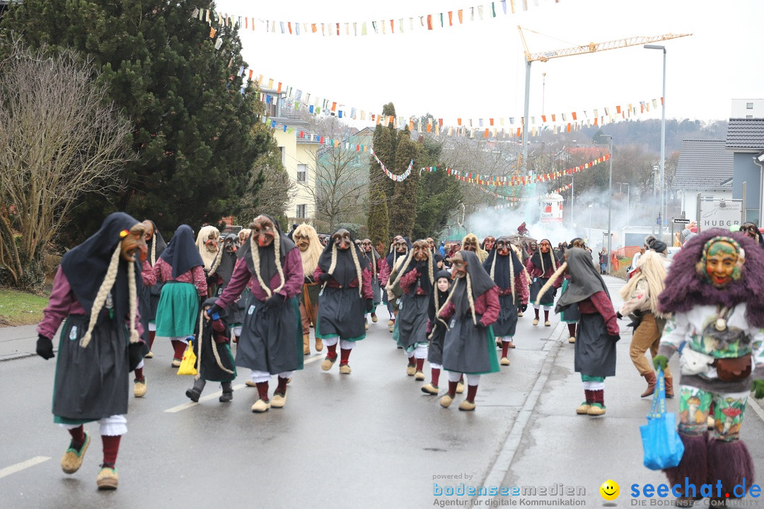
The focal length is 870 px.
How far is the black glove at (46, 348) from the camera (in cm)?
632.8
